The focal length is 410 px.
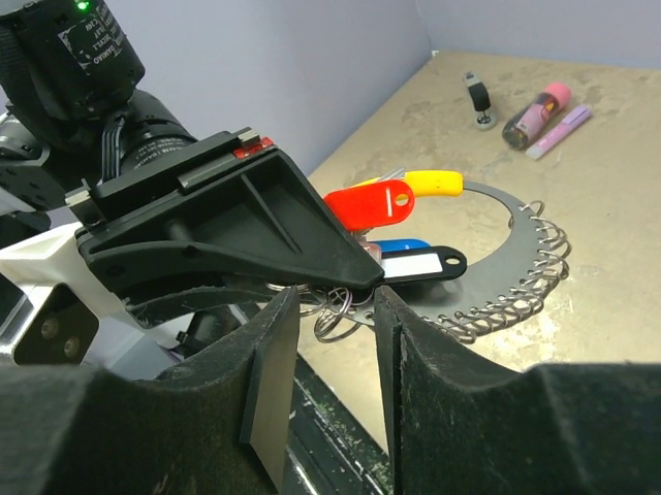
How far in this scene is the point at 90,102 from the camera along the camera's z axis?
0.670ft

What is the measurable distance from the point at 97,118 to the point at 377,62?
2.637ft

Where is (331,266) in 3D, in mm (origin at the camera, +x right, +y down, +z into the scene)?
(-3, 6, 172)

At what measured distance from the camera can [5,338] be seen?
0.541 feet

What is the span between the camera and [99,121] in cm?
22.3

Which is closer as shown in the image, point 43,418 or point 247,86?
point 43,418

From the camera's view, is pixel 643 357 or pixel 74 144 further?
pixel 643 357

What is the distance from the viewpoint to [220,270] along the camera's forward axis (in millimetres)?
179

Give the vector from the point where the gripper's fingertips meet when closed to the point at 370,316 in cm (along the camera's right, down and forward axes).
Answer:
(1.5, 1.1, 2.4)

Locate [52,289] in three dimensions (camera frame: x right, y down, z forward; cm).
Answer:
(-13.0, 1.6, 18.2)

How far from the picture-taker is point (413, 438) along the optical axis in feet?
0.26

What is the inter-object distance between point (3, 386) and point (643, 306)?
1.820 ft

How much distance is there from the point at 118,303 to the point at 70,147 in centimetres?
10.1

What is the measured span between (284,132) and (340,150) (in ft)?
0.42

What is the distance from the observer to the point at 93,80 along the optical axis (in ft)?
0.65

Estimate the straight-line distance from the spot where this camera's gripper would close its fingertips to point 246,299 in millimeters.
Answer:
63

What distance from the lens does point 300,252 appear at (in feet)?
0.58

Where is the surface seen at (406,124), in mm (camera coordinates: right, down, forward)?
(143, -268, 840)

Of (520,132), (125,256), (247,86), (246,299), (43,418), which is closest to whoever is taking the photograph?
(43,418)

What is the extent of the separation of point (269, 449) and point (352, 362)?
0.49 meters

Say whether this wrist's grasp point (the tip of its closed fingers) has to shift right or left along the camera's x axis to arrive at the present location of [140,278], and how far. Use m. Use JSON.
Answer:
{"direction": "left", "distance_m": 0.085}

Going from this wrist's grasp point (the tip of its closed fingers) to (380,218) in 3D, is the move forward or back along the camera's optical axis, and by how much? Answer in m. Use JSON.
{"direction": "forward", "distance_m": 0.036}

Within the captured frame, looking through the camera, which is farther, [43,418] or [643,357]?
[643,357]

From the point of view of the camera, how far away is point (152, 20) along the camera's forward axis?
62.7cm

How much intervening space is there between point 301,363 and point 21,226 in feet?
1.27

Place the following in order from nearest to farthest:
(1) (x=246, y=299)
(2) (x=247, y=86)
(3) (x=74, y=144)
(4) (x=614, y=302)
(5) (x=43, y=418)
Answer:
(5) (x=43, y=418)
(1) (x=246, y=299)
(3) (x=74, y=144)
(4) (x=614, y=302)
(2) (x=247, y=86)

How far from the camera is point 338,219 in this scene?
0.18 metres
